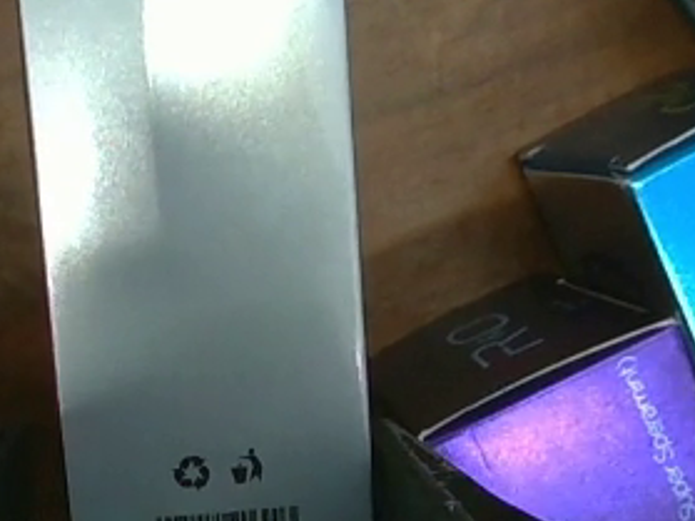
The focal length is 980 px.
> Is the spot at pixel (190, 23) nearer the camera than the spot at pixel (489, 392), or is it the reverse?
the spot at pixel (190, 23)
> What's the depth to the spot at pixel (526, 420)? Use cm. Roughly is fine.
~14 cm
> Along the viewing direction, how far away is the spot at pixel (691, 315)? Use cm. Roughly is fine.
~14 cm
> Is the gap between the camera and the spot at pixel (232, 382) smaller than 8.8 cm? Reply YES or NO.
NO
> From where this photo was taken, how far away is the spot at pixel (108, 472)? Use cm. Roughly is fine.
~12 cm
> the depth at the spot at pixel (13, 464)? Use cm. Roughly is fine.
~13 cm
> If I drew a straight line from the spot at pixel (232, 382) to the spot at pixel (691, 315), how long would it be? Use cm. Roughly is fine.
~6 cm
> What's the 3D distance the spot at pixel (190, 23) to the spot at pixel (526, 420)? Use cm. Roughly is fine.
~7 cm
